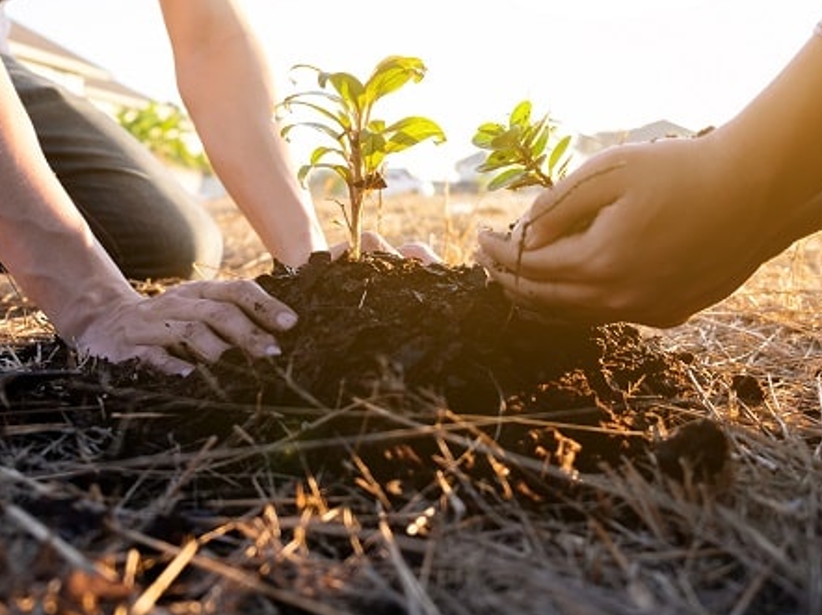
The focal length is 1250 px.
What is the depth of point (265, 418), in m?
0.816
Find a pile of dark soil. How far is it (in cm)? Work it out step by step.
Location: (441, 376)
Opposite edges: (129, 376), (698, 398)
Size in the image = √((698 - 129)² + (398 - 376)²) = 569 px
Real size ≈ 38.0 cm
Depth = focal length × real size / size in the image = 1250 × 38.0 / 569 = 83.5 cm
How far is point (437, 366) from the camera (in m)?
0.815
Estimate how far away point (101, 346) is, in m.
0.906
